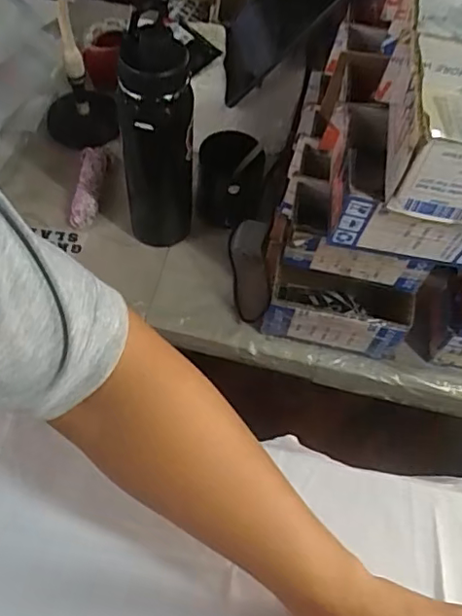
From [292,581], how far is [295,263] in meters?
0.358

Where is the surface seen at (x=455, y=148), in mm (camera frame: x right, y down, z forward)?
(160, -113, 409)

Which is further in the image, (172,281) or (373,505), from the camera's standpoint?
(172,281)

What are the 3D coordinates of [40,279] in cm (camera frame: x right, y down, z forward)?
(-9.8, -1.4, 28.6)

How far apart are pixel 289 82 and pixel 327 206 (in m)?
0.205

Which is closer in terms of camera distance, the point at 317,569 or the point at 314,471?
the point at 317,569

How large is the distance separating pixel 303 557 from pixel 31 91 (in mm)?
769

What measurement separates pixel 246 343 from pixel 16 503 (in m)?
0.328

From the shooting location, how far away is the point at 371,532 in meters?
0.449

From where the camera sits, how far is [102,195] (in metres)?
0.784

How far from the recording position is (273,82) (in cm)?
74.3

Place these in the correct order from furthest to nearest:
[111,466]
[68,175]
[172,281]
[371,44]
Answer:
[68,175] > [172,281] > [371,44] > [111,466]

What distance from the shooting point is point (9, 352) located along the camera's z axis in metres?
0.275

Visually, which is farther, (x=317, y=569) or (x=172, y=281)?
(x=172, y=281)

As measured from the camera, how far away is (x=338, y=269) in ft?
2.033

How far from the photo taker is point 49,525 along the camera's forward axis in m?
0.421

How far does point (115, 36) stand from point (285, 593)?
870 mm

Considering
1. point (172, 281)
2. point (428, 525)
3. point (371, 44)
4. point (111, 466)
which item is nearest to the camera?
point (111, 466)

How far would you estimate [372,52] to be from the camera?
1.948 ft

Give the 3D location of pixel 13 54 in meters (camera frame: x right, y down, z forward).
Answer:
(-0.299, -0.346, 0.770)

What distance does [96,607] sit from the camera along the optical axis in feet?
1.308

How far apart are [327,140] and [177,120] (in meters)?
0.159

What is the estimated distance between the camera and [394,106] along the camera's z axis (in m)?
0.545
